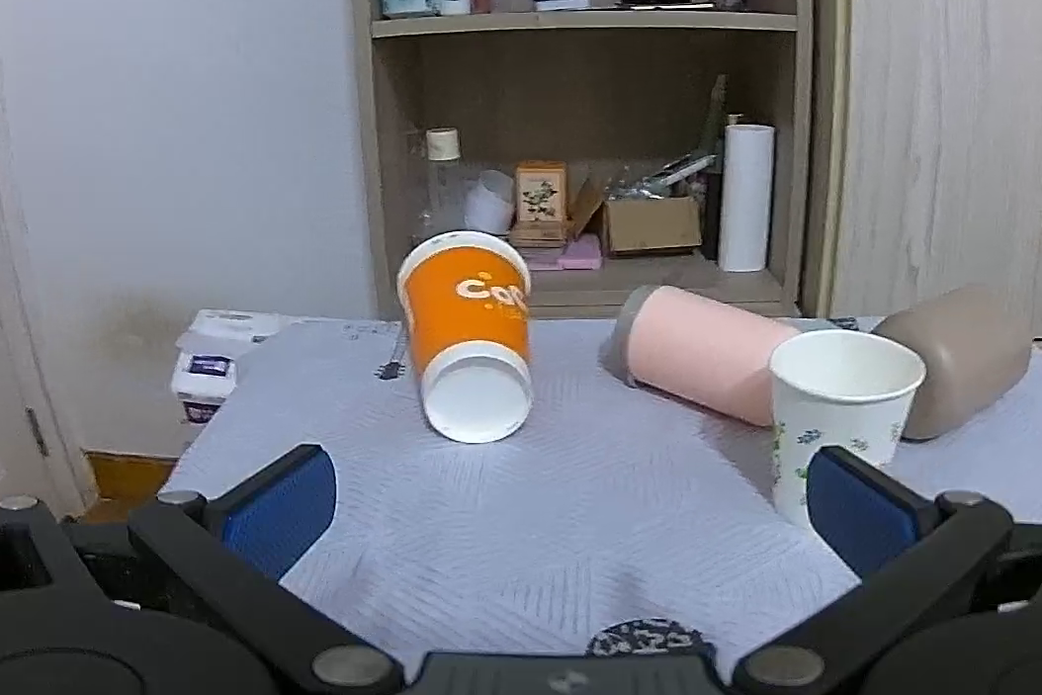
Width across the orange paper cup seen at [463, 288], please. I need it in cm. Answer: 7 centimeters.
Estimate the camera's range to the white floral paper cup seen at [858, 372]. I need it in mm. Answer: 332 millimeters.
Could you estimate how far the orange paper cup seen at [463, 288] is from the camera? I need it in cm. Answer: 42 centimeters.
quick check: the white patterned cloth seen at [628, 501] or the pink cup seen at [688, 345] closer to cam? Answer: The white patterned cloth.
